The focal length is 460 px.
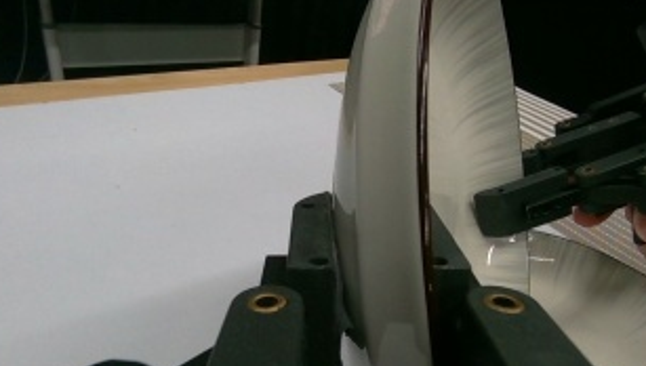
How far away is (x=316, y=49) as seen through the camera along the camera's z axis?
6.371 ft

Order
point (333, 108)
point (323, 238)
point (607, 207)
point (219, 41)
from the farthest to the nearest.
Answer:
point (219, 41) → point (333, 108) → point (607, 207) → point (323, 238)

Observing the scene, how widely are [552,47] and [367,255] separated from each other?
103.6 centimetres

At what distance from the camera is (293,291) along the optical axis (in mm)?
74

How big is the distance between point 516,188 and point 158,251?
202mm

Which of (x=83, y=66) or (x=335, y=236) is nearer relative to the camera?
(x=335, y=236)

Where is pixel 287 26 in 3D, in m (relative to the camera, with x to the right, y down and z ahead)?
(-0.151, -0.652, 1.945)

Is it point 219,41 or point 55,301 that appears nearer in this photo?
point 55,301

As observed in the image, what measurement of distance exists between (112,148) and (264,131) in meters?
0.13

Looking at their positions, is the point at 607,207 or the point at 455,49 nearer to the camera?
the point at 455,49

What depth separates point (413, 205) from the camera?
7.1 cm

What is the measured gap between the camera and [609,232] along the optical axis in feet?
1.24

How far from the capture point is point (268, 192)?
34.9cm

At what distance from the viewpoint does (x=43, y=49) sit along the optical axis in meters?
1.53

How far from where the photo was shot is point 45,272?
0.803ft

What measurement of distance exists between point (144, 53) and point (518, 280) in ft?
5.70

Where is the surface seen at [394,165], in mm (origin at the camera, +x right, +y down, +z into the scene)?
(11, -3, 73)

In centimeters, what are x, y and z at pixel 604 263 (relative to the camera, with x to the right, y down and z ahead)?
(17.1, 4.9, 27.6)

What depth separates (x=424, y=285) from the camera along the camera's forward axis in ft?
0.23

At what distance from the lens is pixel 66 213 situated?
0.949ft

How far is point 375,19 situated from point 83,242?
25.1 cm

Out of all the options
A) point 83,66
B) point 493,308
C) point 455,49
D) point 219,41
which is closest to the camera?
point 493,308

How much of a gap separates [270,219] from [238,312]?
0.829ft
